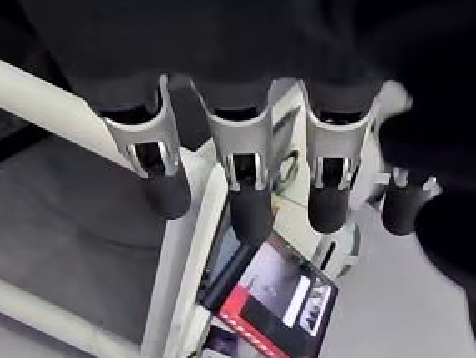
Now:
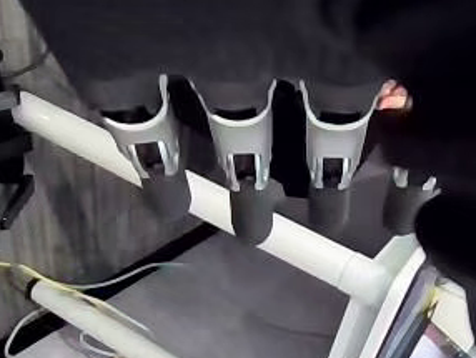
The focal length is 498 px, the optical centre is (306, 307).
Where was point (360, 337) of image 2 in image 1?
[188, 237]
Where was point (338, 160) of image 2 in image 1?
on the gripper
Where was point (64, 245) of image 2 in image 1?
out of view
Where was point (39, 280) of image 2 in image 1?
out of view
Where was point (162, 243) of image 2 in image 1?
out of view
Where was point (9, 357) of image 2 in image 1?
out of view
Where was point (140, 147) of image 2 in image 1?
on the gripper
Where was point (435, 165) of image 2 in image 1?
on the gripper
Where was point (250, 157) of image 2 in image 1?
on the gripper
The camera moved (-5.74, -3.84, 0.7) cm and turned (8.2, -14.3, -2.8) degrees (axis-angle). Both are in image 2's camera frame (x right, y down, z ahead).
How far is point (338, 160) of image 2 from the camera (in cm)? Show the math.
Match in image 1: it moves with the camera, so can't triangulate
Depth by eye ≈ 13.2 cm
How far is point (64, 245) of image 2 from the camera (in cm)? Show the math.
Match in image 1: out of view, so can't triangulate
Depth by eye ≈ 101.1 cm
